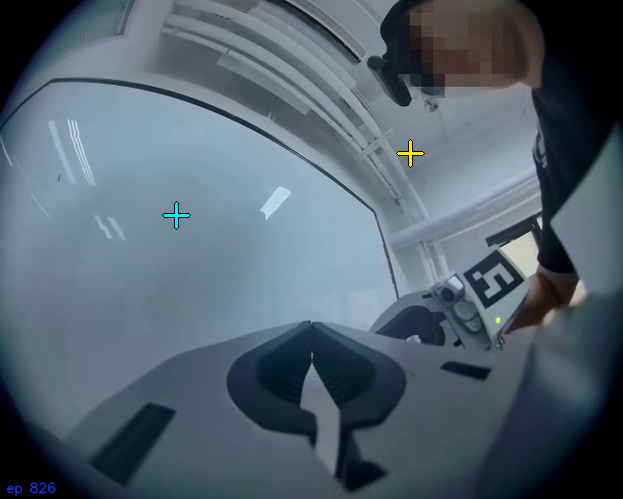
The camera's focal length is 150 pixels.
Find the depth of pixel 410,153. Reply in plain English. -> The distance between the camera and pixel 410,153 comes out to 1933 mm.
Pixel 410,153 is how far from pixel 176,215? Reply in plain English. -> The distance of pixel 176,215 from pixel 410,153 is about 2996 mm.
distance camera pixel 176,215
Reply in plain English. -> Seen from the camera, pixel 176,215 lies at a depth of 126 mm.
